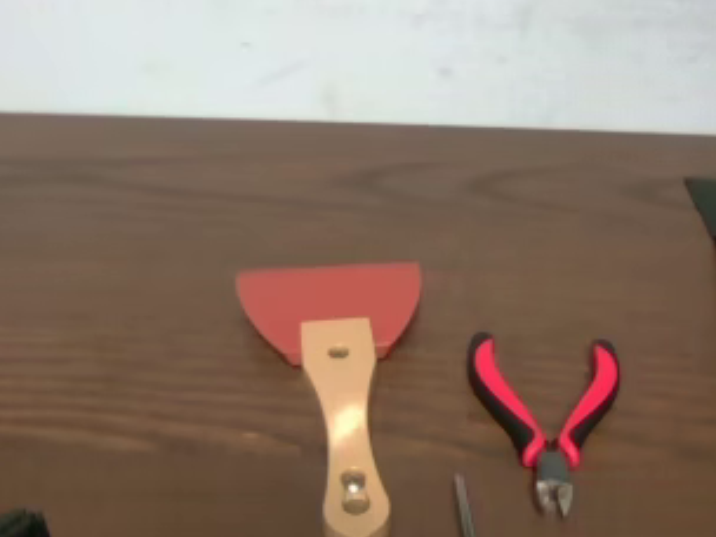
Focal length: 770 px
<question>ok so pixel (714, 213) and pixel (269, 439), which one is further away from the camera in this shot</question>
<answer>pixel (714, 213)</answer>
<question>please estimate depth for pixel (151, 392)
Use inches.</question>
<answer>14.4</answer>
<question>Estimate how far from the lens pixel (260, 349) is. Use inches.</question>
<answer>15.3</answer>
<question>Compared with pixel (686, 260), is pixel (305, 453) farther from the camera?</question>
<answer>Nope.</answer>
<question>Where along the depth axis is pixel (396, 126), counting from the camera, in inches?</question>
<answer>24.2</answer>
